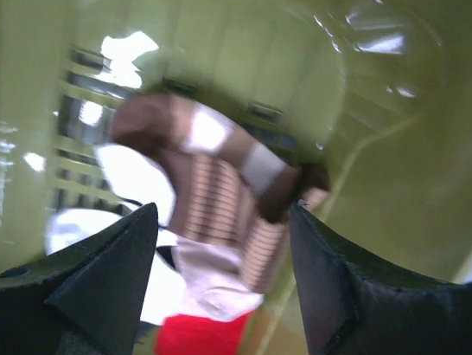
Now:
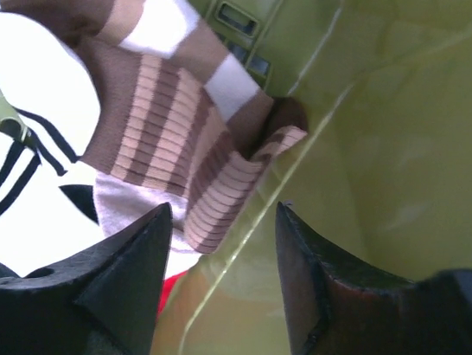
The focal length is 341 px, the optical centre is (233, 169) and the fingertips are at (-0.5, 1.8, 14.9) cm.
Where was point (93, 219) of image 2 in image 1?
[177, 270]
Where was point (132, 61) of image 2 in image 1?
[191, 160]
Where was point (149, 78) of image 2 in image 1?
[203, 169]
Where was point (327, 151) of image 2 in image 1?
[346, 205]
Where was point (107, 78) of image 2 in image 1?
[176, 172]
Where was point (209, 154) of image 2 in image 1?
[250, 217]
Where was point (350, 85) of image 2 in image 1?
[360, 148]
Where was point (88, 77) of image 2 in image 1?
[163, 174]
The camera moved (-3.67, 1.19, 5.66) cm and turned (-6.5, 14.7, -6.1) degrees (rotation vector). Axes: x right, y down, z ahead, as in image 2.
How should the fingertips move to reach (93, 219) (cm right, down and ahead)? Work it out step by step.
Match in image 1: (177, 270)
Lens distortion: small
Without the rotation = (177, 270) rotated by (6.5, -14.7, 6.1) degrees = (75, 224)
Disparity in x = 75 - 93 = -18 px
Pixels from centre = 75 - 233 = -158 px
Depth = (focal length * move right - pixels from centre * move ahead) / disparity = (341 * (-3.67) - (-158) * 5.66) / (-18) = (-1251.47 - (-894.28)) / (-18) = -357.19 / (-18) = 19.8 cm
Right of the camera = (x - centre x) * depth / focal length = (93 - 233) * 19.8 / 341 = -8.1 cm
Down from the camera = (y - centre y) * depth / focal length = (219 - 169) * 19.8 / 341 = 2.9 cm
From the fingertips = (right, down, depth) - fingertips = (-8.1, 2.9, 19.8) - (-0.5, 1.8, 14.9) = (-7.6, 1.1, 4.9) cm
Between the fingers? no
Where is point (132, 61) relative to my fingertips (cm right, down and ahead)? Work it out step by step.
Match in image 1: (191, 160)
Lens distortion: small
Without the rotation = (191, 160) rotated by (6.5, -14.7, 6.1) degrees = (100, 109)
Disparity in y = 109 - 61 = 48 px
Pixels from centre = 109 - 169 = -60 px
Depth = (focal length * move down - pixels from centre * move ahead) / disparity = (341 * 1.19 - (-60) * 5.66) / 48 = (405.79 - (-339.6)) / 48 = 745.39 / 48 = 15.5 cm
Right of the camera = (x - centre x) * depth / focal length = (132 - 233) * 15.5 / 341 = -4.6 cm
Down from the camera = (y - centre y) * depth / focal length = (61 - 169) * 15.5 / 341 = -4.9 cm
From the fingertips = (right, down, depth) - fingertips = (-4.6, -4.9, 15.5) - (-0.5, 1.8, 14.9) = (-4.1, -6.7, 0.6) cm
Between the fingers? no
